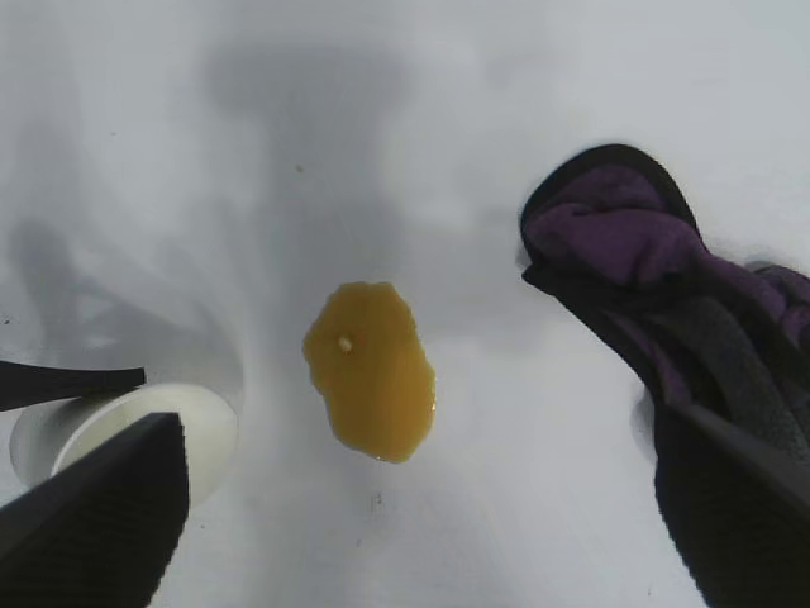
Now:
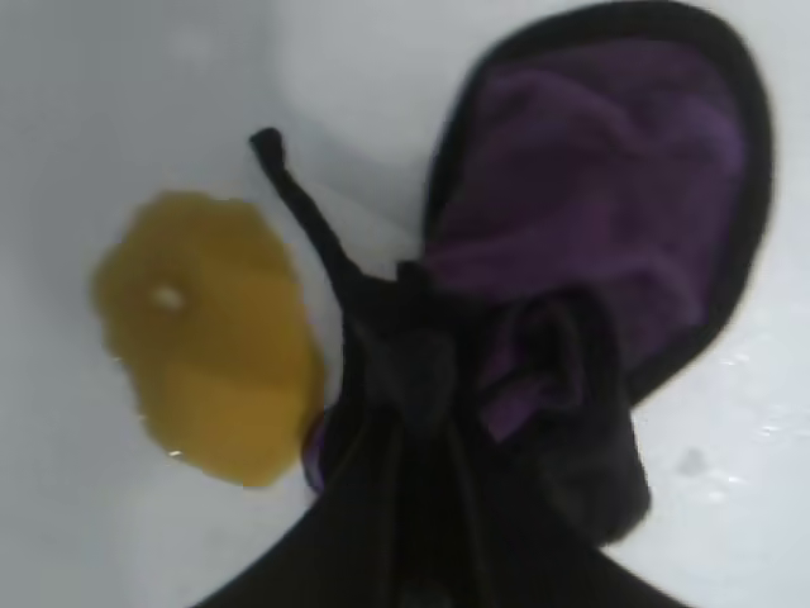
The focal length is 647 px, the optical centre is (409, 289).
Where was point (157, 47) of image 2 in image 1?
[341, 210]
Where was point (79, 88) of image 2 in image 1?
[304, 238]
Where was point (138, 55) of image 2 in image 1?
[332, 216]
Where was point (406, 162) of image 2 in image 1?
[476, 247]
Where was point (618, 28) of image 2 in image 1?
[578, 158]
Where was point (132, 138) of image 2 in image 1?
[331, 259]
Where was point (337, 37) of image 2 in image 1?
[431, 189]
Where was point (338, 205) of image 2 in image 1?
[441, 277]
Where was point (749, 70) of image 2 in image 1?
[656, 166]
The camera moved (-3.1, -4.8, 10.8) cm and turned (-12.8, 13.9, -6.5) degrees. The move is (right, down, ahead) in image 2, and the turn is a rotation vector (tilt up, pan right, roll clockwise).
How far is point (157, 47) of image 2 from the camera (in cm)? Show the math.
Same point in image 1: (341, 210)
Lens distortion: small
Without the rotation = (341, 210) rotated by (12.8, -13.9, 6.5) degrees = (185, 29)
Shift in x = 185 - 157 = 28 px
Pixels from centre = 185 - 409 = -224 px
Depth = (focal length · move right - pixels from centre · move ahead) / shift = (647 · (-3.1) - (-224) · 10.8) / 28 = (-2005.7 - (-2419.2)) / 28 = 413.5 / 28 = 14.8 cm
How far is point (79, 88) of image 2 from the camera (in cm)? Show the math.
Same point in image 1: (304, 238)
Lens distortion: small
Without the rotation = (304, 238) rotated by (12.8, -13.9, 6.5) degrees = (139, 54)
Shift in x = 139 - 79 = 60 px
Pixels from centre = 139 - 409 = -270 px
Depth = (focal length · move right - pixels from centre · move ahead) / shift = (647 · (-3.1) - (-270) · 10.8) / 60 = (-2005.7 - (-2916)) / 60 = 910.3 / 60 = 15.2 cm
